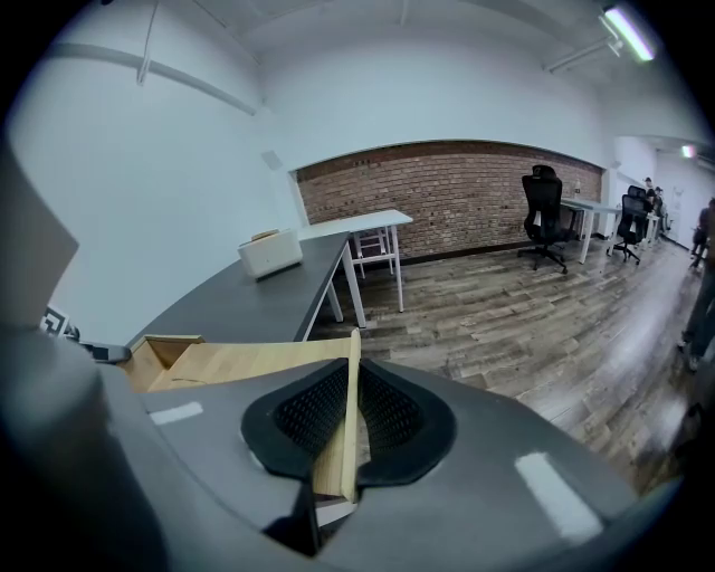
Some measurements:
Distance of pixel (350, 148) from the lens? That's 1420 millimeters.
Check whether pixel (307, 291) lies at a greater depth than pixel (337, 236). no
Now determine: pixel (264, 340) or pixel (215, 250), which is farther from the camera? Pixel (215, 250).
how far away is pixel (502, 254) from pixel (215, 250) approx 2908 millimeters
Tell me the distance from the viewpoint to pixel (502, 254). Roughly 1802 millimeters from the viewpoint.
